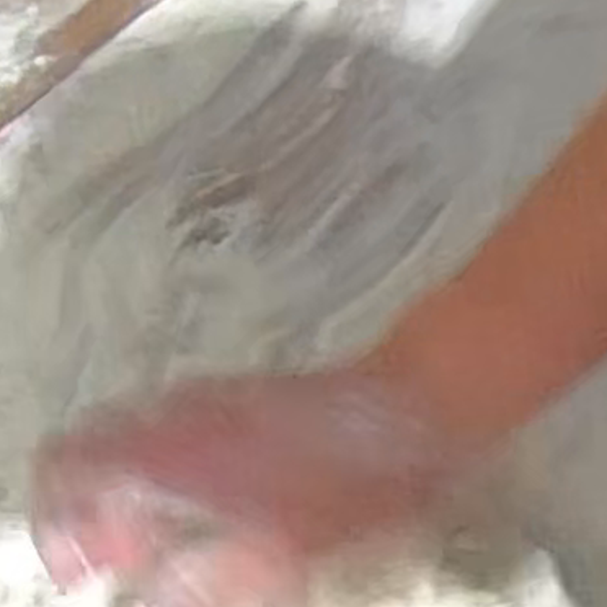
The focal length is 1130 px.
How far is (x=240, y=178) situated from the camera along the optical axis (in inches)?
19.94

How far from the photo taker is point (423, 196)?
0.518 meters

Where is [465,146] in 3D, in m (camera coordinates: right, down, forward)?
(0.072, -0.071, 0.534)

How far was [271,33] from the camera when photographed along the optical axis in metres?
0.538

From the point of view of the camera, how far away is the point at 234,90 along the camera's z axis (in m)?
0.526

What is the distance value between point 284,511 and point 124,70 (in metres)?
0.274

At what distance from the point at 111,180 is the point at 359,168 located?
0.368 ft

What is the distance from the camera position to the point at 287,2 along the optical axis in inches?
21.54

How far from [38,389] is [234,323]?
0.285 feet

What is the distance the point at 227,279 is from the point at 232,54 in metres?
0.117

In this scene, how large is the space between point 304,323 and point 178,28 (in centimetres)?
15.6

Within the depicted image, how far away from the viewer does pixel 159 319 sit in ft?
1.551

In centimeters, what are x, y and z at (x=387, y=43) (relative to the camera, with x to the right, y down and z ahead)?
(3.9, -12.4, 55.4)

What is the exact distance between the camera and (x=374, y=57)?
0.548m

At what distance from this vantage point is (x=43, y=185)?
489 millimetres

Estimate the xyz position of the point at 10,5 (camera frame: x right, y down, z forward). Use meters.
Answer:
(-0.139, -0.142, 0.528)

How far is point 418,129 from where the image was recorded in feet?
1.753

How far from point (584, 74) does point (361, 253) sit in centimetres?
14.8
